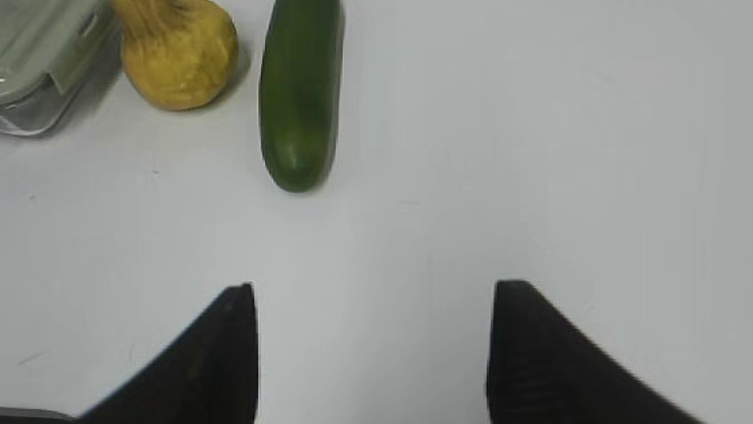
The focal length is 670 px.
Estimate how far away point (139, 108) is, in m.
0.419
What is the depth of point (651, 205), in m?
0.388
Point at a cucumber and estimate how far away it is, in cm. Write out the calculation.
Location: (299, 84)
Edges: (261, 75), (339, 81)
Apparent size = √((339 − 261)² + (81 − 75)²) = 78 px
Physical size ≈ 4.9 cm
Depth = focal length × physical size / apparent size = 670 × 4.9 / 78 = 42.1 cm
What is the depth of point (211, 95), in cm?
40.7
